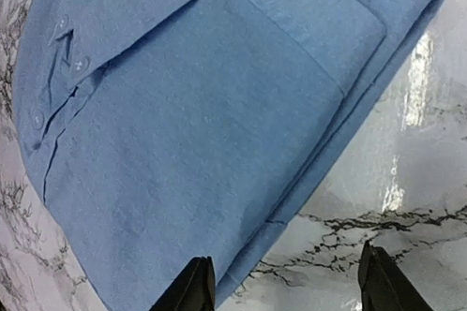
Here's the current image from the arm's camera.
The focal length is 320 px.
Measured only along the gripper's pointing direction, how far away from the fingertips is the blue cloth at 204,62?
~2.4in
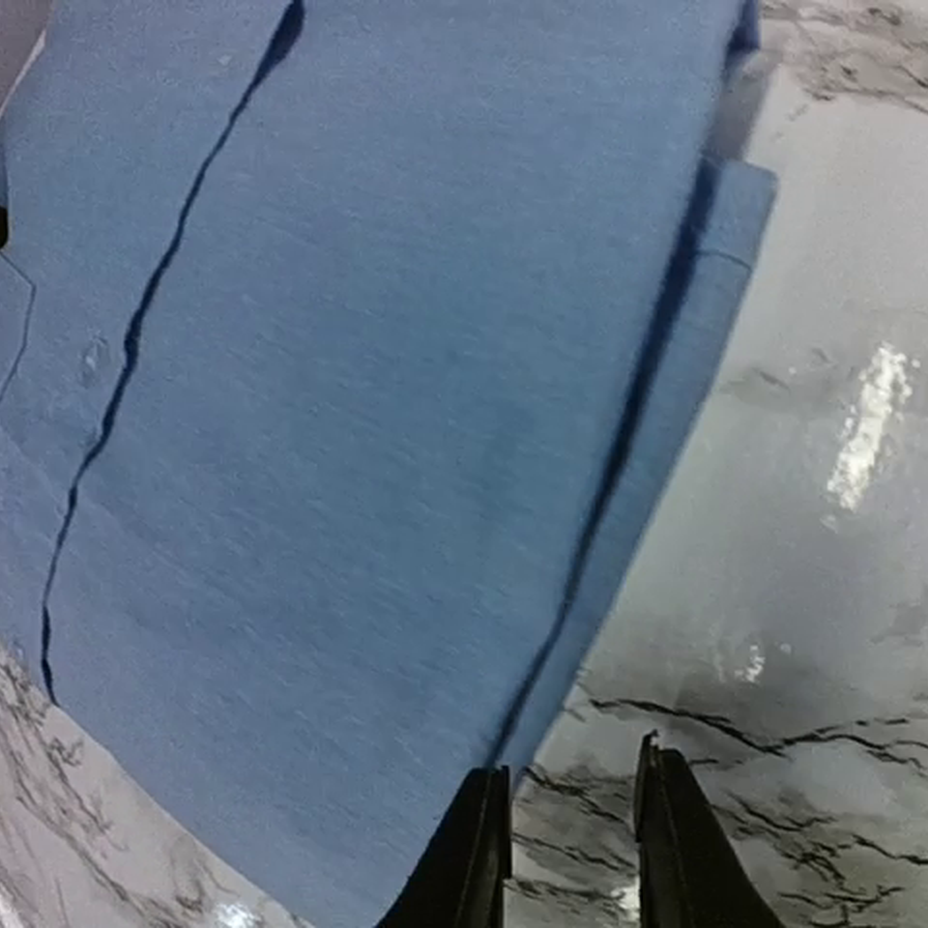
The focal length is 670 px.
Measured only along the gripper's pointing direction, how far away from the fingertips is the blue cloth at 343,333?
~3.4in
